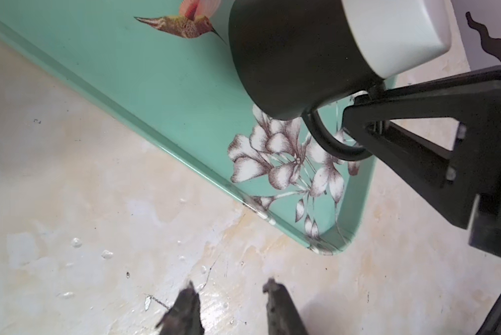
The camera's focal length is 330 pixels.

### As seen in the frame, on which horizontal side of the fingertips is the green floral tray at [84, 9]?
Left.

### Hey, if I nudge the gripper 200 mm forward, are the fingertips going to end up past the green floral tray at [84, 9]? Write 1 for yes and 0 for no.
1

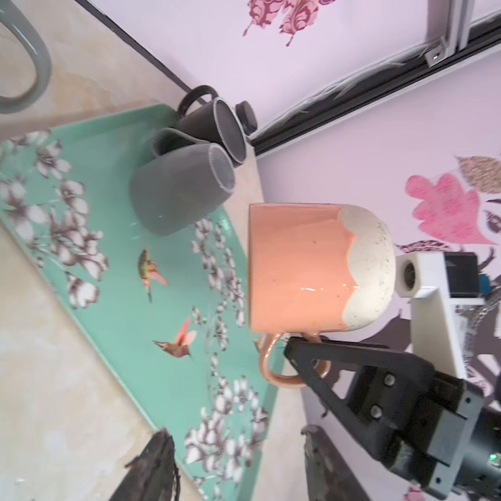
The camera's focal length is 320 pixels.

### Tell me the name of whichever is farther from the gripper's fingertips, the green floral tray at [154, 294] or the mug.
The green floral tray.

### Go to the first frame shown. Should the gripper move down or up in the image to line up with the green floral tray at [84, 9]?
Up.

